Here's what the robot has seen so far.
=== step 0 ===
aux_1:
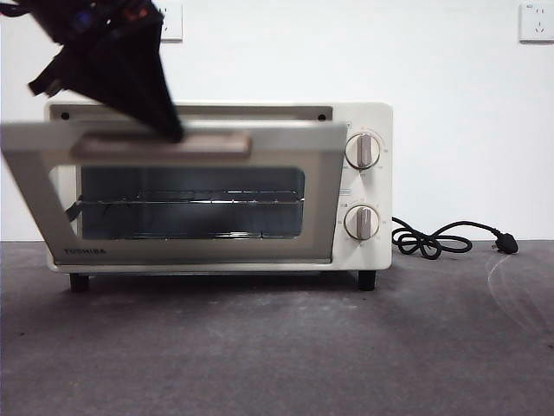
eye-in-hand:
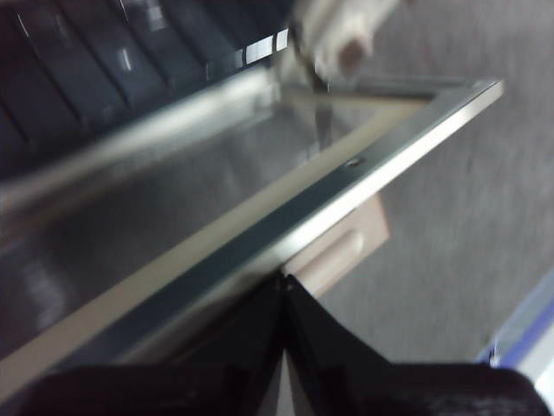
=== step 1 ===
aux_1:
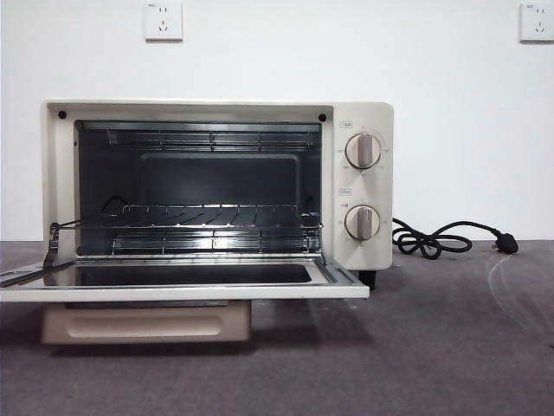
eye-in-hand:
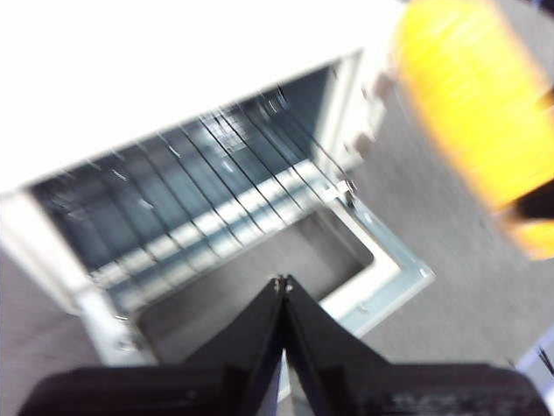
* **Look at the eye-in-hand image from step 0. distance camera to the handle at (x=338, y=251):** 6 in
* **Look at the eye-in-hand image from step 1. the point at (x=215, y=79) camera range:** 11 in
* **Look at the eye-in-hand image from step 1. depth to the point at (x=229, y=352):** 3 in
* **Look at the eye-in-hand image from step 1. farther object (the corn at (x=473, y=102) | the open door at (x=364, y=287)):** the open door
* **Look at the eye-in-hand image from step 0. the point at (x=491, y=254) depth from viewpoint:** 14 in
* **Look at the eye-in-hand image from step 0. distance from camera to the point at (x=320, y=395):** 3 in
